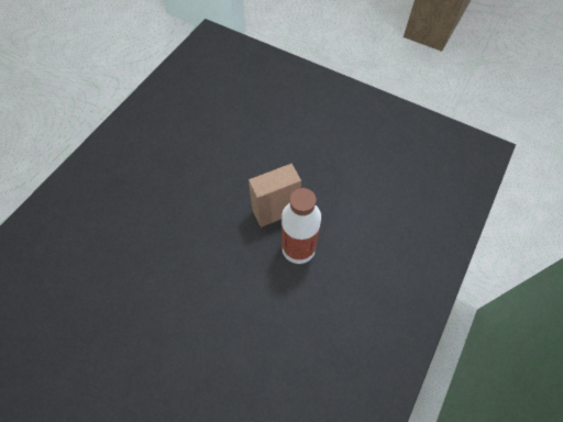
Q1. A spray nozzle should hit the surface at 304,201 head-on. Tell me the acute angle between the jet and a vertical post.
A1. Approximately 0°

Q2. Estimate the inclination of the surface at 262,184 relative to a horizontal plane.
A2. Approximately 0°

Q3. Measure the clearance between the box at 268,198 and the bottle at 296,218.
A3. Approximately 2.9cm

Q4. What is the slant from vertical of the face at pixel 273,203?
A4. Approximately 0°

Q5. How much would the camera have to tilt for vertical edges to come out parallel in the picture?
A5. Approximately 62°

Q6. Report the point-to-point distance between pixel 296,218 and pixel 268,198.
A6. Approximately 7.9cm

